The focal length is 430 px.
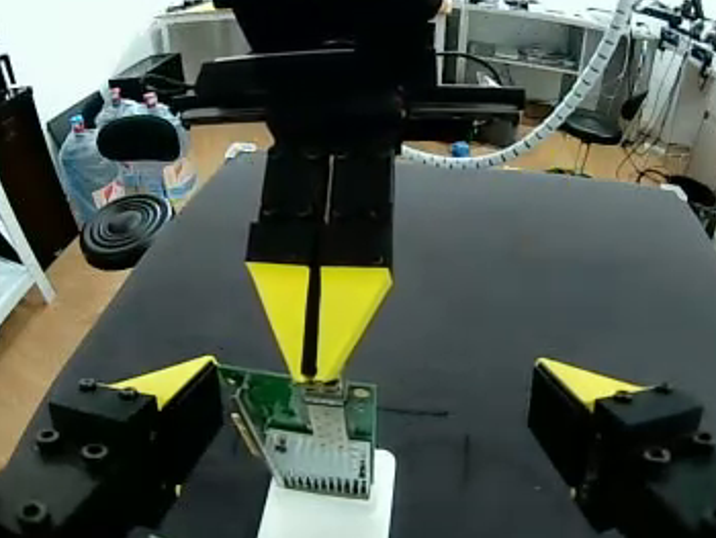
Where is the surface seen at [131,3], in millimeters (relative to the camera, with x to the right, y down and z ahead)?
(-1379, -1516, 1935)

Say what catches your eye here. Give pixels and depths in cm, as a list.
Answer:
- metal network port cage (316, 459): 20.2 cm

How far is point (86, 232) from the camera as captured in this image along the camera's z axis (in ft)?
3.556

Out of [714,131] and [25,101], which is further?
[714,131]

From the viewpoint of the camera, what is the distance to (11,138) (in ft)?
3.959

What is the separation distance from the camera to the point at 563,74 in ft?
7.592

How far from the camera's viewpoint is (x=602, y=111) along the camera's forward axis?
7.312 ft

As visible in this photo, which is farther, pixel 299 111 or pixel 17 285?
pixel 17 285

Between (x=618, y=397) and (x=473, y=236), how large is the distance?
397mm

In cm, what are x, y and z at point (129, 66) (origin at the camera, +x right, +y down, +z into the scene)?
(-139.6, -116.3, 211.5)

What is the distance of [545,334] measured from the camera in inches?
13.94

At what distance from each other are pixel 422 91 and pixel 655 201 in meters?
0.531

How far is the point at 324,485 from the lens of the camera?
0.740 ft

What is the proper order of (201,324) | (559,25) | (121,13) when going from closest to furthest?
(201,324) → (121,13) → (559,25)

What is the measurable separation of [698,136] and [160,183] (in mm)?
2467

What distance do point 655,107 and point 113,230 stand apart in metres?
2.852

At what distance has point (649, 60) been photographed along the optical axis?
181.5 cm

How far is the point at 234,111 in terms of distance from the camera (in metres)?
0.153
